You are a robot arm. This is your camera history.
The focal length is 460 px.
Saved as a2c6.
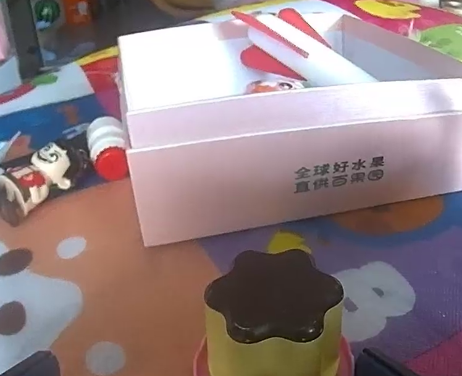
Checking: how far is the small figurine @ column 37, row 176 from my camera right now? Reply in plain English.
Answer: That's 24.9 cm.
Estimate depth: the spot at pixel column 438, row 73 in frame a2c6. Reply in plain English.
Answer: 26.5 cm from the camera.
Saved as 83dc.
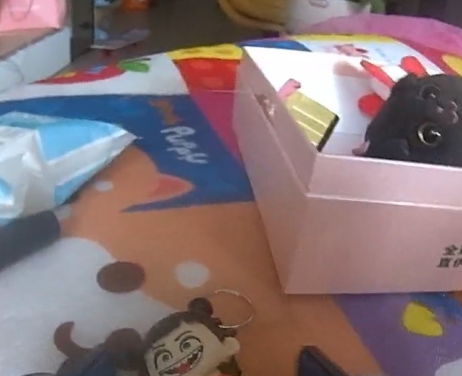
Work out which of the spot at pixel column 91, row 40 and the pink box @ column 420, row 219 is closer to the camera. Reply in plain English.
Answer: Looks like the pink box @ column 420, row 219.
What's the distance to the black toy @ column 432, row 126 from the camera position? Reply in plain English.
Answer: About 19.2 cm.
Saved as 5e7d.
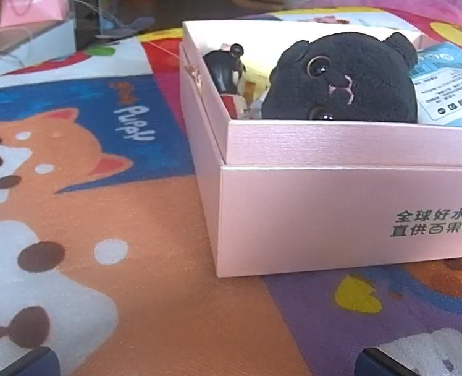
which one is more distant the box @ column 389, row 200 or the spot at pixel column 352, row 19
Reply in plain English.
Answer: That's the spot at pixel column 352, row 19.
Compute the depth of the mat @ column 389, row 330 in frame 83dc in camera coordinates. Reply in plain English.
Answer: Somewhere near 18.7 cm.
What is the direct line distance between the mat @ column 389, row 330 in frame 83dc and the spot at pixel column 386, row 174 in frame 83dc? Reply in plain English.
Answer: Looks like 6.8 cm.
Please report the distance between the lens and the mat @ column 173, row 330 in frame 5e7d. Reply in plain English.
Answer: 16.2 cm or so.
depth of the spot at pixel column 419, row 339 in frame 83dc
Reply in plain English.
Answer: 18.3 cm from the camera.
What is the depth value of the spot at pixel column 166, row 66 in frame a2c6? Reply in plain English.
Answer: Approximately 35.8 cm.
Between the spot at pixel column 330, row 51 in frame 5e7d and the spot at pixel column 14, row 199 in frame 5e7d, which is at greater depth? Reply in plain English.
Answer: I think the spot at pixel column 14, row 199 in frame 5e7d.
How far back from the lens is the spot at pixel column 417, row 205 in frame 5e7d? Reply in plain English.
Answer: It's about 17.9 cm away.
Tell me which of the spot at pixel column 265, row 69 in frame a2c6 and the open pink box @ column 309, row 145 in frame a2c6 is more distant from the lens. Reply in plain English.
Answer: The spot at pixel column 265, row 69 in frame a2c6 is farther.
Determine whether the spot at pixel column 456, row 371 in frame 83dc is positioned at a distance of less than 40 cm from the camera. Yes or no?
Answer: yes
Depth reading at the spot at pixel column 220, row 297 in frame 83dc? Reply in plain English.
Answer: Looks like 19.7 cm.
